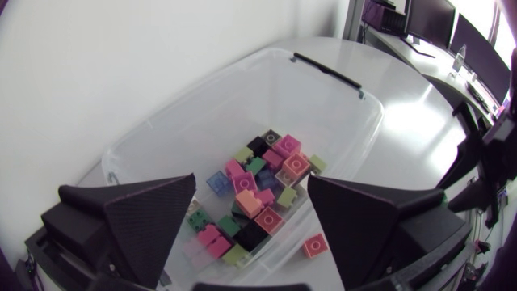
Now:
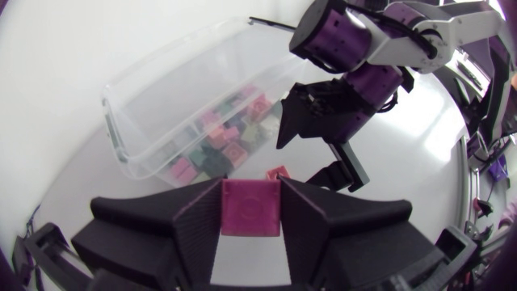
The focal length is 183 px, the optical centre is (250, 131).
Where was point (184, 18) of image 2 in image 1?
[199, 33]
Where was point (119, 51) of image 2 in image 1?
[121, 72]
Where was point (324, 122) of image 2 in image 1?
hidden
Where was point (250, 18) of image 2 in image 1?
[293, 55]
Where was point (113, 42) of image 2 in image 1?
[114, 61]
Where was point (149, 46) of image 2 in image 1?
[157, 66]
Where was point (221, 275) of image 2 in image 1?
out of view
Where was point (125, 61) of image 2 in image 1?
[129, 84]
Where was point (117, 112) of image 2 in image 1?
hidden
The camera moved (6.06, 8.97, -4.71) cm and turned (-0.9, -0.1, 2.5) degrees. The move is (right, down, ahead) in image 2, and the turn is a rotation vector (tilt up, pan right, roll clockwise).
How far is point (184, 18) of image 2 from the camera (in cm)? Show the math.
Same point in image 1: (199, 33)
Lens distortion: too large to triangulate
Estimated depth ≈ 46.4 cm
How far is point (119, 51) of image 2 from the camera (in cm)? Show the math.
Same point in image 1: (121, 72)
Lens distortion: too large to triangulate
Estimated depth ≈ 35.8 cm
